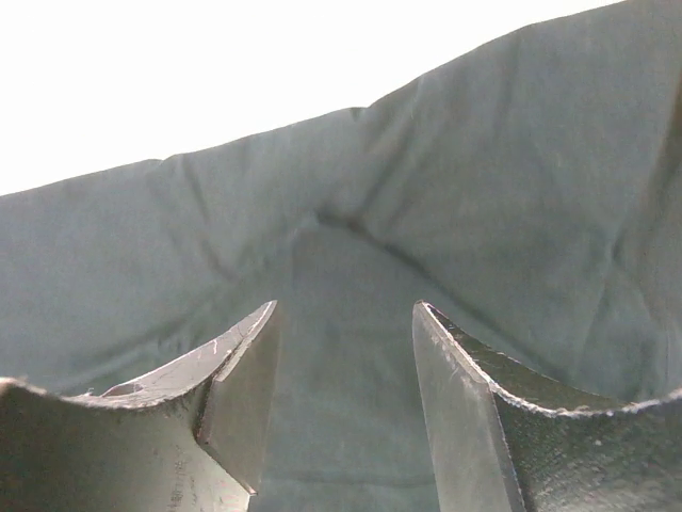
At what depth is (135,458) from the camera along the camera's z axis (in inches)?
2.15

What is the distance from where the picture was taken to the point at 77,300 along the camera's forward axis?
0.260 meters

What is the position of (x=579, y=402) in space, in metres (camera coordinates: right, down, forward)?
(0.037, 0.022, 0.067)

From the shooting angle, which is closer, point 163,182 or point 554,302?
point 554,302

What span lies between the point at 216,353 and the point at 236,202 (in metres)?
0.139

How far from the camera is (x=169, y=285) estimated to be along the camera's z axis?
0.797ft

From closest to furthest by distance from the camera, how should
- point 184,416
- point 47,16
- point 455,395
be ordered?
1. point 184,416
2. point 455,395
3. point 47,16

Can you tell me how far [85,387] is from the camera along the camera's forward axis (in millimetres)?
277

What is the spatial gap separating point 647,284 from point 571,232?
4.2 cm

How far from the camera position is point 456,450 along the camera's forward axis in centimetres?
9.4

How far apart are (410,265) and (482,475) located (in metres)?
0.140

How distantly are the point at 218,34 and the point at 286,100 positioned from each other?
47mm

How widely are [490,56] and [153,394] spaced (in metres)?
0.185

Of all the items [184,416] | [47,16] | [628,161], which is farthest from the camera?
[47,16]

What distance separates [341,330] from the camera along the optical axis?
0.227 metres

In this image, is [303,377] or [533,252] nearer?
[533,252]

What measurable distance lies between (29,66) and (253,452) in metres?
0.253

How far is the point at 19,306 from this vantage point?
0.887 ft

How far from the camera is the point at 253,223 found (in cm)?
22.4

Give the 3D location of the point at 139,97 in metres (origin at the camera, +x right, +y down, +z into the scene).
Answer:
(-0.112, -0.088, 0.222)

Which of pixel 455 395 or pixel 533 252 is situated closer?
pixel 455 395

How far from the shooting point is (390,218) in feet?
0.682

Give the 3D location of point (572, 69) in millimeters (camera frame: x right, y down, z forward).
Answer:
(95, -82, 177)
